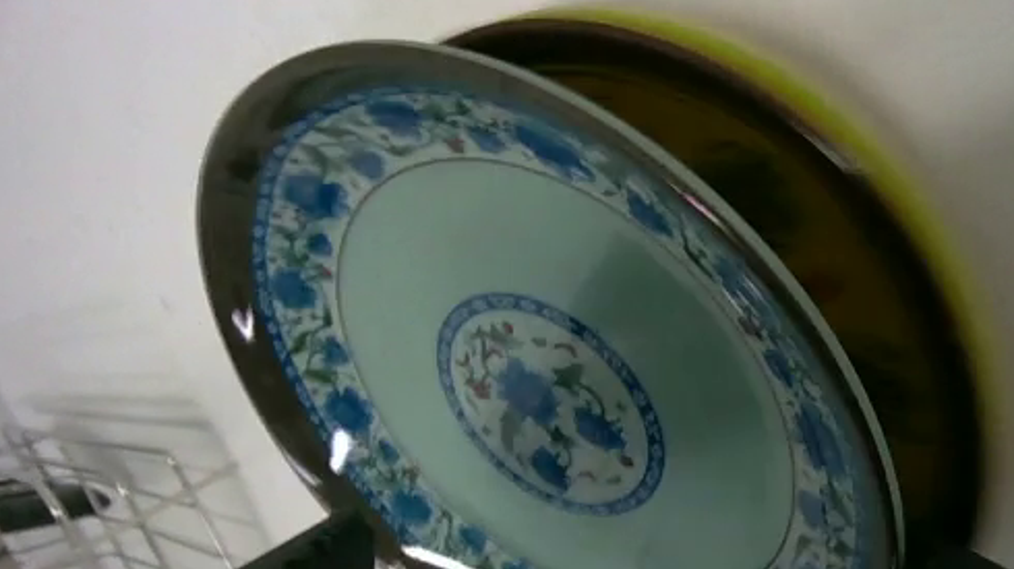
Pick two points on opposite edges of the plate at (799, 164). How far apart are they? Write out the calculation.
Physical span ≈ 11.2 cm
Edge pixels: (589, 9), (983, 436)
Span in the image = sqrt((983 - 589)^2 + (436 - 9)^2) = 581 px
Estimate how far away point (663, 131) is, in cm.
14.0
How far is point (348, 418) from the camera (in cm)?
19.8
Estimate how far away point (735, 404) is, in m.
0.141
